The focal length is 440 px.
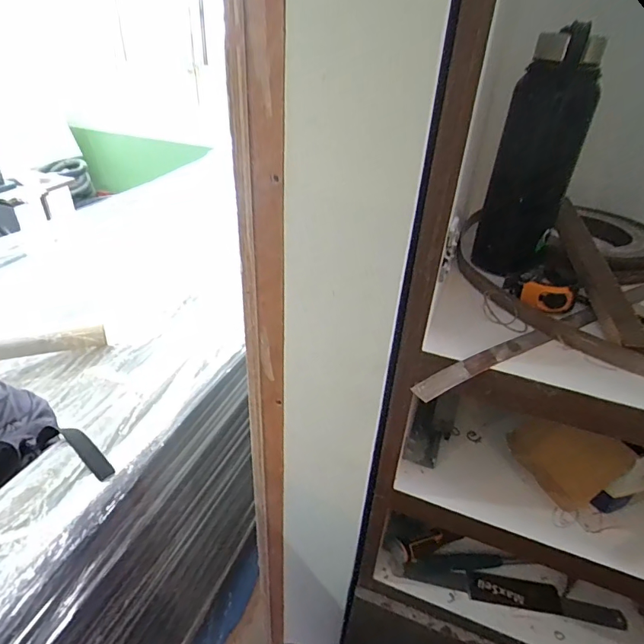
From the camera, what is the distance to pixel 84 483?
1.680 ft

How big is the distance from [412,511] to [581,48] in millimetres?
535

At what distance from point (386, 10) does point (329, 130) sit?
0.280ft

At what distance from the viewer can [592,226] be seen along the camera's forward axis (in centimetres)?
70.9

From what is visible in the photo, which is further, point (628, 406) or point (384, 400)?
point (384, 400)

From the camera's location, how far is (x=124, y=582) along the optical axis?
1.973 ft

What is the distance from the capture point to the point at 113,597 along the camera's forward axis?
0.59 m

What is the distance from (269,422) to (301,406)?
6.1 centimetres

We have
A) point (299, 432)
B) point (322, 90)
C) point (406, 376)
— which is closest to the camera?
point (322, 90)

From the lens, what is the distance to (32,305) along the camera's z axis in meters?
1.08

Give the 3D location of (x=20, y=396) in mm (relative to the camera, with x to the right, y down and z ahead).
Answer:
(-472, 116, 692)

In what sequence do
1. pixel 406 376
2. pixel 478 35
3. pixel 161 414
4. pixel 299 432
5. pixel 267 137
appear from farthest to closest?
pixel 161 414 → pixel 299 432 → pixel 406 376 → pixel 267 137 → pixel 478 35

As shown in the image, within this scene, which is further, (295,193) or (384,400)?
(384,400)

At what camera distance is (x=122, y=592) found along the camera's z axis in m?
0.60

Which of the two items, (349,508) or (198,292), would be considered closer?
(349,508)

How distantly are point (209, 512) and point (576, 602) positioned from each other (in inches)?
23.82

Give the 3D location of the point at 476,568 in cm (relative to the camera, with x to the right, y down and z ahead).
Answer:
(23.7, 37.6, 67.4)

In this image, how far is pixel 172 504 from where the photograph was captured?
67.4cm

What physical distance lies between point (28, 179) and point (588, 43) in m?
2.53

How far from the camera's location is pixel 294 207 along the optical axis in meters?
0.39

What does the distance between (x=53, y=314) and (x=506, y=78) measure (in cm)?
107.1

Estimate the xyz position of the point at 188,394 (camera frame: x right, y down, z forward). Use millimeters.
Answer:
(-192, 105, 635)

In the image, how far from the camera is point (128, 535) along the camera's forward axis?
1.897 feet
